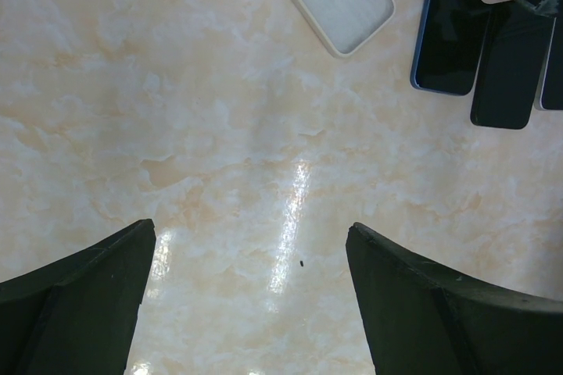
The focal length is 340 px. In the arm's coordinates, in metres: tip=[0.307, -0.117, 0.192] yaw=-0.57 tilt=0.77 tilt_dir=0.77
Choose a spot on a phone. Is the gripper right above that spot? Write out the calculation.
Phone: pixel (454, 19)
Spot straight below the gripper: (206, 184)
Error right in the picture ≈ 0.249 m
Error up in the picture ≈ 0.164 m
Picture right, in the arm's axes = (cos(yaw), sin(yaw)) = (cos(-0.57), sin(-0.57)) = (0.842, -0.540)
Picture up, in the arm's axes = (-sin(yaw), cos(yaw)) = (0.540, 0.842)
Move = error right × picture right + error up × picture up = 0.249 × (0.842, -0.540) + 0.164 × (0.540, 0.842) = (0.298, 0.004) m
Goal = tip + move = (0.307, -0.117) + (0.298, 0.004) = (0.605, -0.113) m
Distance to move = √(0.298² + 0.004²) = 0.298 m
Lined up (within 0.02 m)? 0.298 ≥ 0.02, so no
